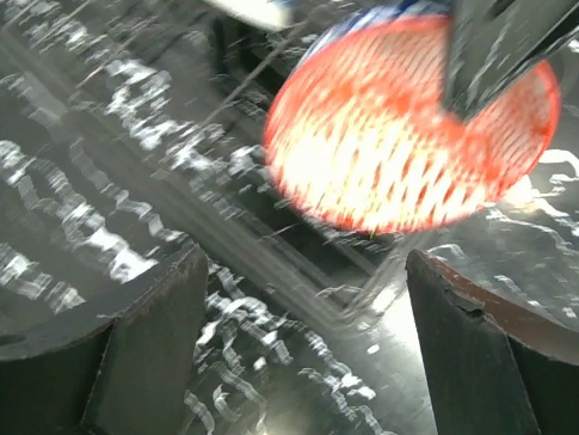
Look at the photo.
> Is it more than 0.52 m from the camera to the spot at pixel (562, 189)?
no
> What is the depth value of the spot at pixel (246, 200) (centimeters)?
40.4
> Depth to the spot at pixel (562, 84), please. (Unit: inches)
16.4
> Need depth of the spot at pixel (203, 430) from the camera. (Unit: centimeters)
36.2
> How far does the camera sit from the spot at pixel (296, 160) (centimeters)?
18.6
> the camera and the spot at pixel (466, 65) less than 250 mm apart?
yes
